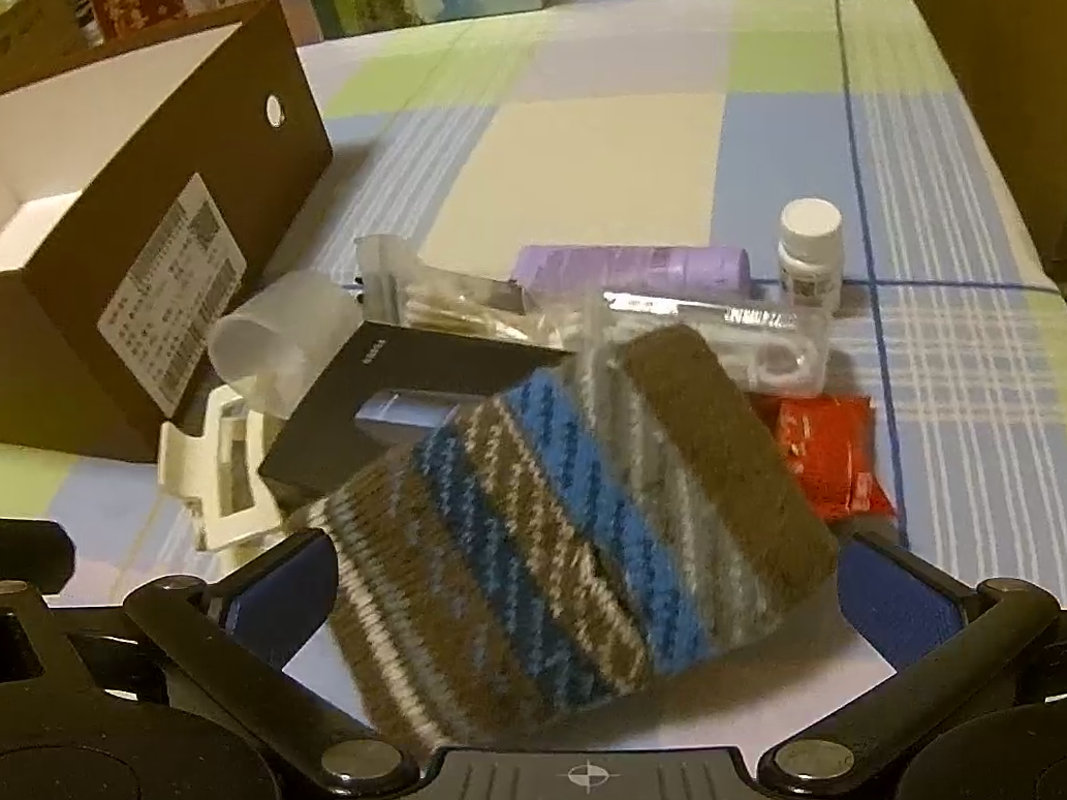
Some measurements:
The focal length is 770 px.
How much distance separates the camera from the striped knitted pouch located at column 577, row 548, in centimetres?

Close to 19.4 cm.

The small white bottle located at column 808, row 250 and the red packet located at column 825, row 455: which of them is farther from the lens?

The small white bottle, I'd say.

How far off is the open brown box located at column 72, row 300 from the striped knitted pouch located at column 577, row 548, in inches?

Estimated: 8.7 in.

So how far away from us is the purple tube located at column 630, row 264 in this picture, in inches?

12.8 in, roughly.

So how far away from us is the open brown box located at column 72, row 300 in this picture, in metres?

It's about 0.254 m away.

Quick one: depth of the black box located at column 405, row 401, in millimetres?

Approximately 257 mm.

